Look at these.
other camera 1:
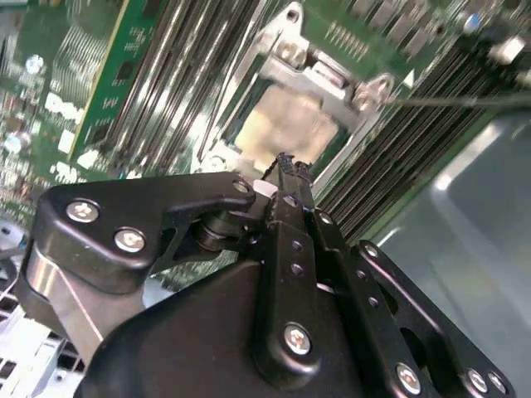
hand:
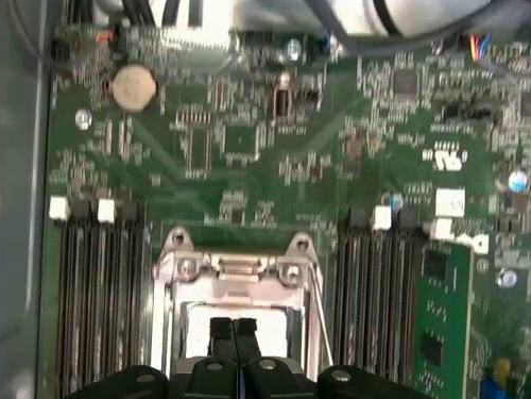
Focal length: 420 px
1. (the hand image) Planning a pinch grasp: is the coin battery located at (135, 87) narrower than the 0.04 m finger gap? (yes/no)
Yes.
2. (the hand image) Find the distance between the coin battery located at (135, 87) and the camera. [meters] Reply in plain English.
It's 0.187 m away.
